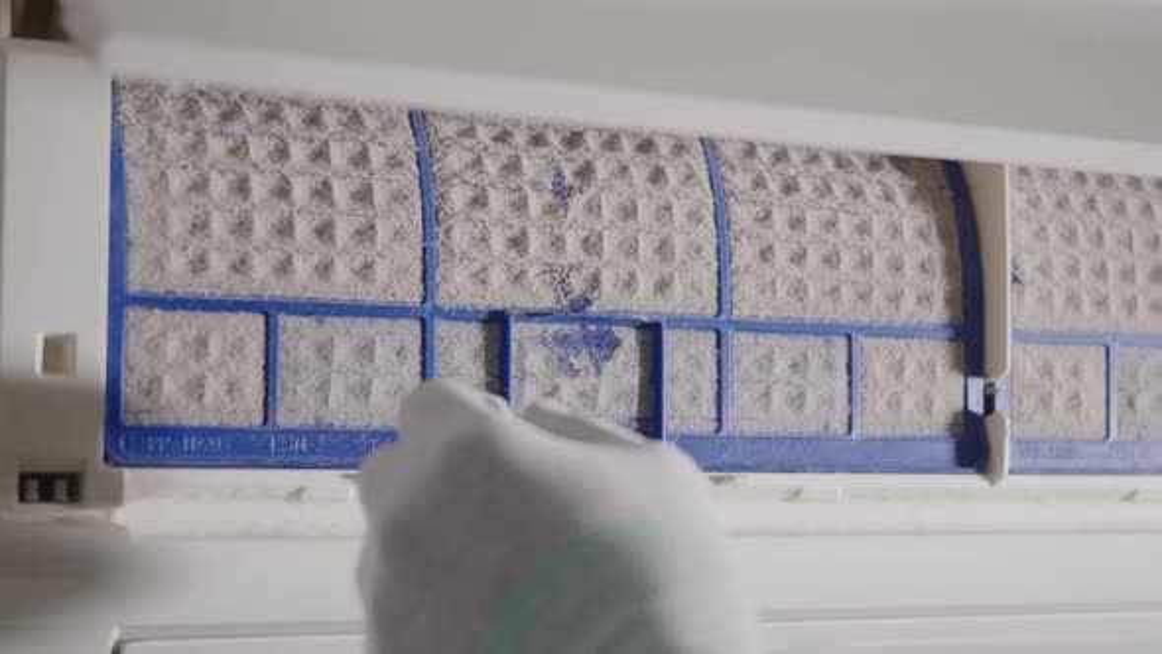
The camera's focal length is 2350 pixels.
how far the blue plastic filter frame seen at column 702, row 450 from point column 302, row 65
21.7 centimetres
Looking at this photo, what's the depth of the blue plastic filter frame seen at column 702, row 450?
86.3 centimetres
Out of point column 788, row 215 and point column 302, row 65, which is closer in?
point column 302, row 65
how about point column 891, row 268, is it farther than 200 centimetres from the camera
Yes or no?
no
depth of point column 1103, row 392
94.2 centimetres
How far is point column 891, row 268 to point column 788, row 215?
4.8 centimetres
